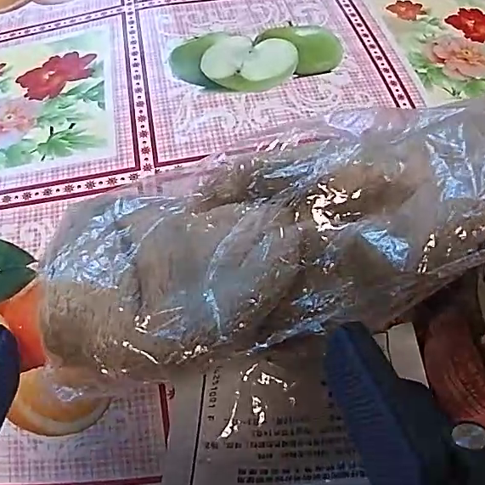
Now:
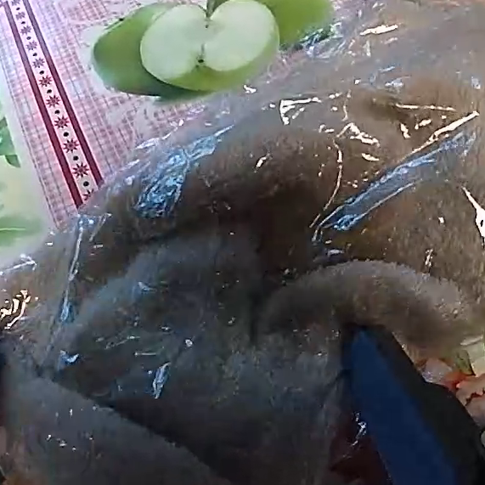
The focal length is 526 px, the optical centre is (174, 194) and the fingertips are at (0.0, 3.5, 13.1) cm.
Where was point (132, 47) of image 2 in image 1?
[197, 55]
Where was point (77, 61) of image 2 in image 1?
[159, 57]
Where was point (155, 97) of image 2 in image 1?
[201, 87]
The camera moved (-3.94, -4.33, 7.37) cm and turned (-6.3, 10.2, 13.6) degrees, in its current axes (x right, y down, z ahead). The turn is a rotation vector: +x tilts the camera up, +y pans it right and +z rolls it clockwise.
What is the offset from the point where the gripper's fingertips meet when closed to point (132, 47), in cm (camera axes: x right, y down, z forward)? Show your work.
Same point in image 1: (197, 55)
Lens distortion: small
Corrected for the turn = (197, 55) rotated by (6.3, -10.2, -13.6) degrees = (60, -1)
Disparity in x = 60 - 132 = -72 px
Pixels from centre = 60 - 174 = -114 px
Depth = (focal length * move right - pixels from centre * move ahead) / disparity = (526 * (-3.94) - (-114) * 7.37) / (-72) = (-2072.44 - (-840.18)) / (-72) = -1232.26 / (-72) = 17.1 cm
Right of the camera = (x - centre x) * depth / focal length = (132 - 174) * 17.1 / 526 = -1.4 cm
Down from the camera = (y - centre y) * depth / focal length = (47 - 194) * 17.1 / 526 = -4.8 cm
Offset = (right, down, depth) - fingertips = (-1.4, -4.8, 17.1) - (0.0, 3.5, 13.1) = (-1.4, -8.3, 4.0) cm
Would the fingertips close on that exact spot? no
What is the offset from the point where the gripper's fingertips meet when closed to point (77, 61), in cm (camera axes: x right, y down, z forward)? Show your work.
Same point in image 1: (159, 57)
Lens distortion: small
Corrected for the turn = (159, 57) rotated by (6.3, -10.2, -13.6) degrees = (21, 8)
Disparity in x = 21 - 77 = -56 px
Pixels from centre = 21 - 174 = -153 px
Depth = (focal length * move right - pixels from centre * move ahead) / disparity = (526 * (-3.94) - (-153) * 7.37) / (-56) = (-2072.44 - (-1127.61)) / (-56) = -944.83 / (-56) = 16.9 cm
Right of the camera ~ -3.2 cm
Down from the camera ~ -4.4 cm
Offset = (right, down, depth) - fingertips = (-3.2, -4.4, 16.9) - (0.0, 3.5, 13.1) = (-3.2, -7.9, 3.8) cm
Would the fingertips close on that exact spot? no
